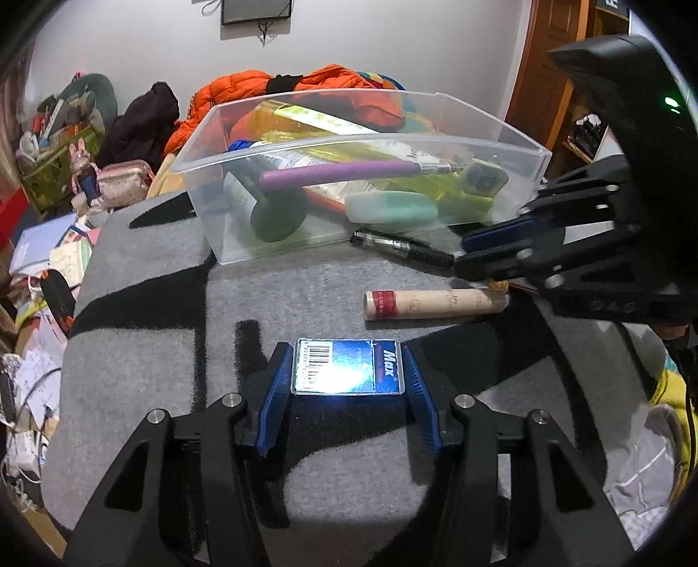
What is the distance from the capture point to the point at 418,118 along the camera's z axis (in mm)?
261

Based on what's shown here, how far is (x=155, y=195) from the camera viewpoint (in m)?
0.514

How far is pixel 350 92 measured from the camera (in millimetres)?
221

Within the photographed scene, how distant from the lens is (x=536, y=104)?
55.42 inches

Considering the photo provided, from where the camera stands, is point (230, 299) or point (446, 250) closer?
point (230, 299)

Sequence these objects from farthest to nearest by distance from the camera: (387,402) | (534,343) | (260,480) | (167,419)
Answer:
(534,343)
(387,402)
(260,480)
(167,419)

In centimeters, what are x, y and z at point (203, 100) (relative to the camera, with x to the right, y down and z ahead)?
(-43.0, -53.0, 56.6)

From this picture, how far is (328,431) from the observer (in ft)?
0.337

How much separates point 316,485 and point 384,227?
15.4 centimetres

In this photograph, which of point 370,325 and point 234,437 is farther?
point 370,325

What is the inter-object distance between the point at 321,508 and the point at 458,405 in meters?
0.069

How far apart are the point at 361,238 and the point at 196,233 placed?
4.84 inches

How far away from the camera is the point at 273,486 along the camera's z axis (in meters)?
0.081

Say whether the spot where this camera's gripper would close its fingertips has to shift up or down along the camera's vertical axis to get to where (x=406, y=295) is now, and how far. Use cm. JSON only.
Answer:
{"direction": "up", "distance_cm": 2.7}

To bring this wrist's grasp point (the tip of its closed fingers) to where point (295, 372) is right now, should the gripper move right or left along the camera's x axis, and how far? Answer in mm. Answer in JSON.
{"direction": "left", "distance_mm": 24}

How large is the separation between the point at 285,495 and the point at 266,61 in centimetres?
185.9

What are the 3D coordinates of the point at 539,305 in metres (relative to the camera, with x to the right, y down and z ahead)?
(0.133, 0.017, 0.152)

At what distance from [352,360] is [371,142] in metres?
0.105

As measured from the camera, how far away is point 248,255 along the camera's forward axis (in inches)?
6.16

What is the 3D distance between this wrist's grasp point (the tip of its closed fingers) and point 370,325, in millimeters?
18

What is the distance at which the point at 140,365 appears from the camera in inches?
4.18

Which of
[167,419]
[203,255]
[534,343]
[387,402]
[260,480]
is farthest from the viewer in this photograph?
[203,255]

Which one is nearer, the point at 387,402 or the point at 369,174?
the point at 387,402

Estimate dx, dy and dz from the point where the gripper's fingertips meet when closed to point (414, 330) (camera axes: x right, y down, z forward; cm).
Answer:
(3.5, -0.9, 0.7)

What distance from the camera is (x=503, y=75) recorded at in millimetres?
1525

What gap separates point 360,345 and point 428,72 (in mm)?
2158

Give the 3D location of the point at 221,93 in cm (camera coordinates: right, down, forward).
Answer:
(-36.3, -53.1, 55.7)
